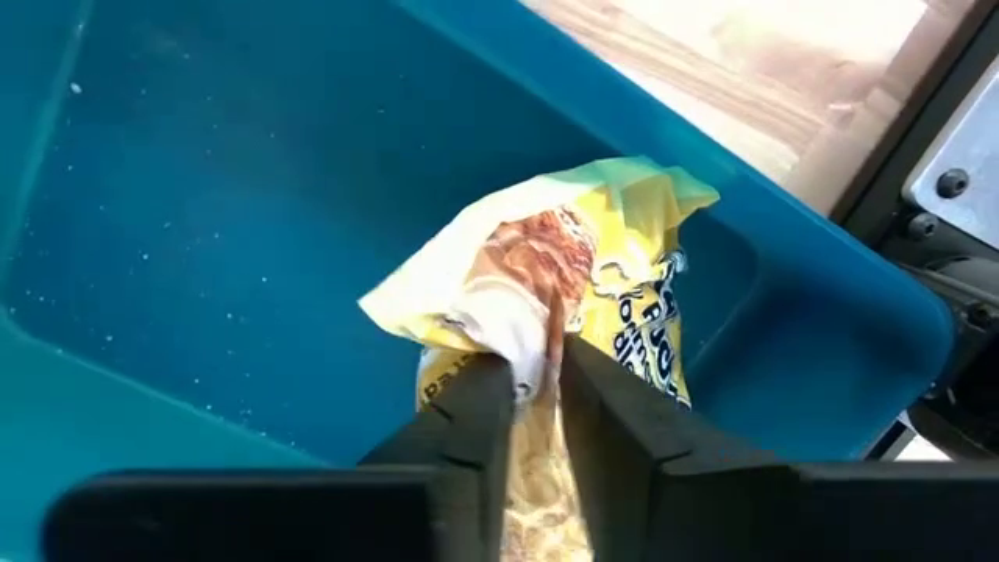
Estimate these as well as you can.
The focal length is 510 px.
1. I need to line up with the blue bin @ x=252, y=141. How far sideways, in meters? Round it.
About 0.09 m left, I think.
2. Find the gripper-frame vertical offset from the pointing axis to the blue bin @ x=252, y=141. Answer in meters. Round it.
It's 0.04 m up in the gripper's frame.
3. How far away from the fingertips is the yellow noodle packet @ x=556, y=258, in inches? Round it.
I estimate 1 in.
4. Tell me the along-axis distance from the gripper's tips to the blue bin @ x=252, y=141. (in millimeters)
Around 70 mm to go.
